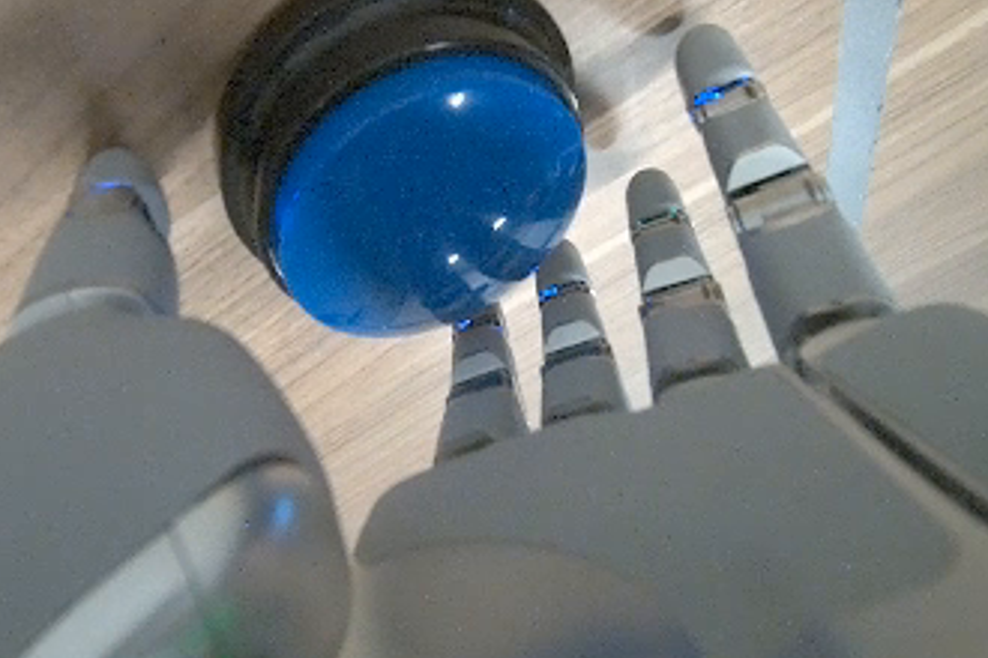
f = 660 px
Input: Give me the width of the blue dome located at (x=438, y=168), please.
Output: 6.8 cm
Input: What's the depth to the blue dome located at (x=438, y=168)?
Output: 13.5 cm
